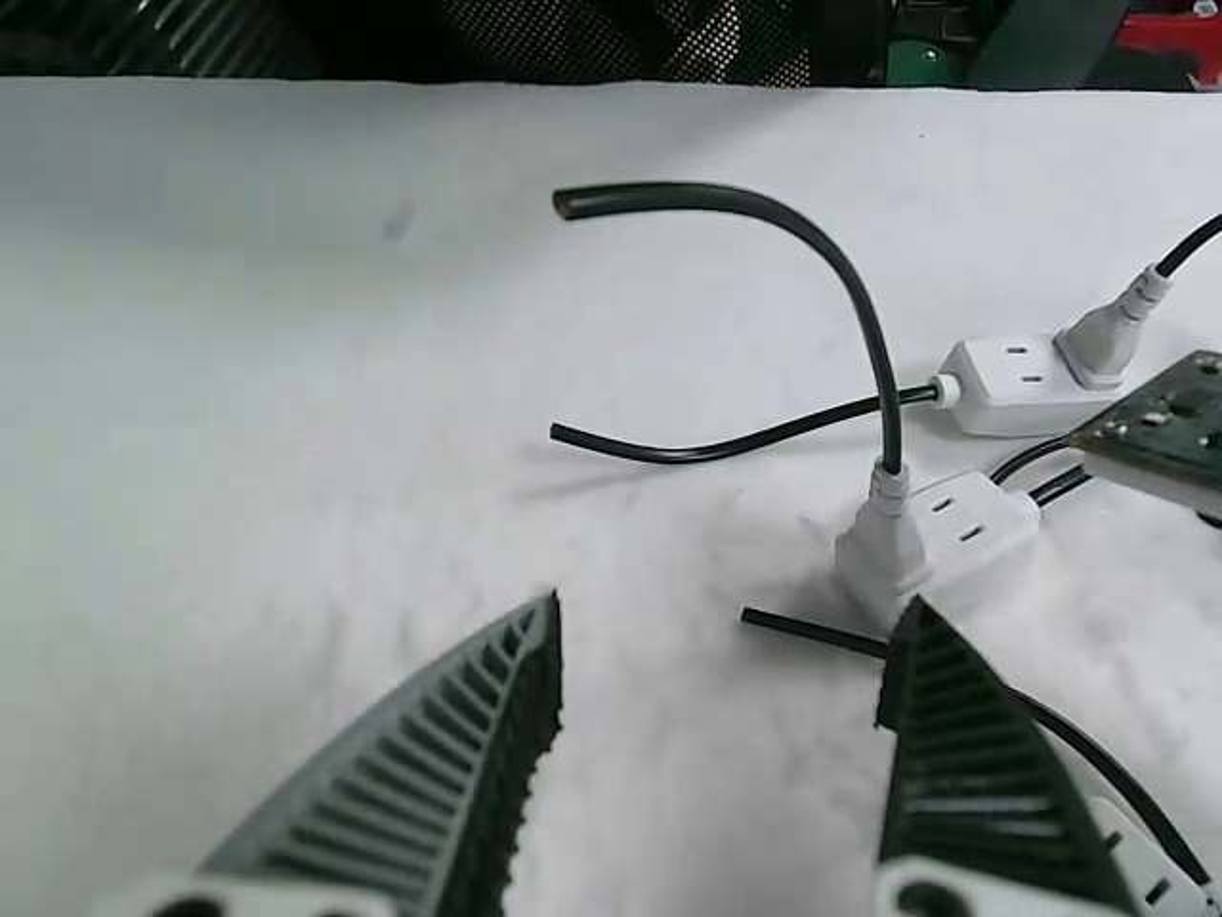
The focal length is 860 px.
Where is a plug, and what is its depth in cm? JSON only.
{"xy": [944, 543], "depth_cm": 22.6}
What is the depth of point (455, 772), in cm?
9.2
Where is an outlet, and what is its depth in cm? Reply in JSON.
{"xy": [1007, 386], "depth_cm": 26.3}
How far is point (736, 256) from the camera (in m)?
0.344
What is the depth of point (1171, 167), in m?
0.369
